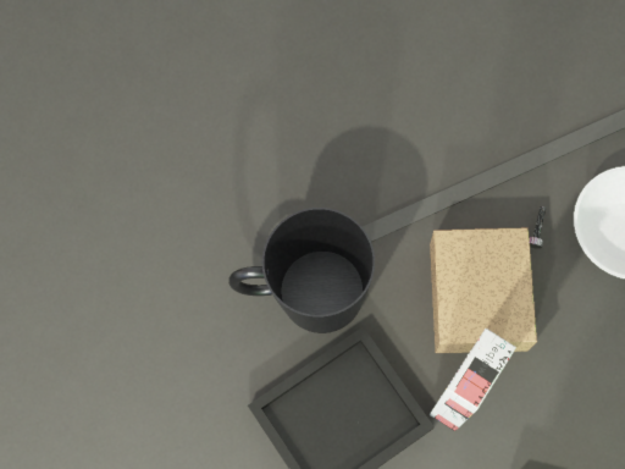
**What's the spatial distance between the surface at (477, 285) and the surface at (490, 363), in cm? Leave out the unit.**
15.2

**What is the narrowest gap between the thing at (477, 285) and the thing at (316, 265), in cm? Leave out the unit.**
5.8

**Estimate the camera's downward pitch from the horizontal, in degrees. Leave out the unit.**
74

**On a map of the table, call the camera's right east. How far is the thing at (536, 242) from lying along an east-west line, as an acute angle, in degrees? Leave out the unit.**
74

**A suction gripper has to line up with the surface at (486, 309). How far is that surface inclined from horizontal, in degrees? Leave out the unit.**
0

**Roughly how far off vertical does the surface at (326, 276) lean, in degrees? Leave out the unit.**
90

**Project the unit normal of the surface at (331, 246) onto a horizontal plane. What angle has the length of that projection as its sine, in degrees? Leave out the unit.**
85

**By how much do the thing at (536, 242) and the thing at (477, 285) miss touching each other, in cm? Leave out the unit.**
0.5

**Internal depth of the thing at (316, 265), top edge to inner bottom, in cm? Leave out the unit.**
10.6

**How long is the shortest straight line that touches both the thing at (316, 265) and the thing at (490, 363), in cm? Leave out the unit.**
9.5

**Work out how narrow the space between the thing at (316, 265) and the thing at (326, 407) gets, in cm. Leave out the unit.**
1.1

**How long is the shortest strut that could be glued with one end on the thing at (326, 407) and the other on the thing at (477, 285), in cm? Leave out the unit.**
4.1

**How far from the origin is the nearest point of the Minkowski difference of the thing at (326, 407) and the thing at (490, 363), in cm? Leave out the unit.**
0.5

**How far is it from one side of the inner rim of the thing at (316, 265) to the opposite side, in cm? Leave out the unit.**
8.8

